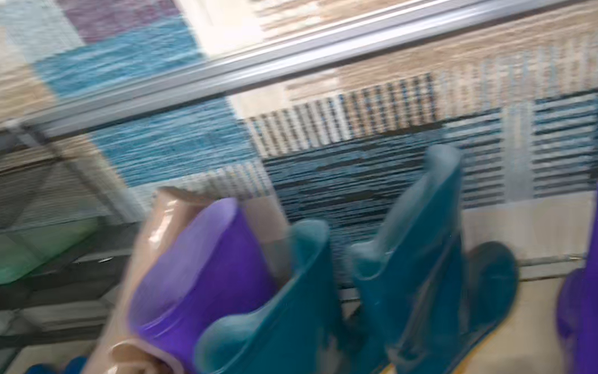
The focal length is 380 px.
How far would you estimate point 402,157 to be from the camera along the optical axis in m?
0.504

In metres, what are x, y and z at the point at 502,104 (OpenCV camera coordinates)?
(0.246, -0.092, 0.436)

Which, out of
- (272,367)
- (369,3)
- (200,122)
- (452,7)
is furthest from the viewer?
(200,122)

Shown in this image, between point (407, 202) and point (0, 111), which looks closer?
point (407, 202)

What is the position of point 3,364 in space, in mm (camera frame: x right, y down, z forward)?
(-577, 331, 828)

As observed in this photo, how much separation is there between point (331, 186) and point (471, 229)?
0.717ft

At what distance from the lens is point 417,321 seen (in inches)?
14.66

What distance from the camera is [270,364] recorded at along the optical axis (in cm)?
32.5

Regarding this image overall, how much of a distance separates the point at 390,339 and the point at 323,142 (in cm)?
25.1

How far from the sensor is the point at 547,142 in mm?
447

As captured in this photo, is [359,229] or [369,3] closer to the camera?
[369,3]

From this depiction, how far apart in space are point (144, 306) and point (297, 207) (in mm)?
268

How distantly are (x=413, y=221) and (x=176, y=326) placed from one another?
0.759 ft

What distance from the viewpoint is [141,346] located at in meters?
0.373

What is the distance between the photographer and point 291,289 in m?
0.321

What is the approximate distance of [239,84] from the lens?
436 millimetres

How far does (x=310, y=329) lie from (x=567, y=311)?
1.050 feet

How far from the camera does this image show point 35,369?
72.0 centimetres

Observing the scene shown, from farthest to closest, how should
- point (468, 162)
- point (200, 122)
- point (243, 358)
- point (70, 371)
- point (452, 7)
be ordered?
1. point (70, 371)
2. point (200, 122)
3. point (468, 162)
4. point (452, 7)
5. point (243, 358)

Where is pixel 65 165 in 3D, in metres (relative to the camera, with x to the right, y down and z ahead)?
(-0.302, -0.025, 0.550)

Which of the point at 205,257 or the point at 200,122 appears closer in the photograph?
the point at 205,257

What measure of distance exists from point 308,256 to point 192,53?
267 millimetres

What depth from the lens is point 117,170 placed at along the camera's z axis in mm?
599
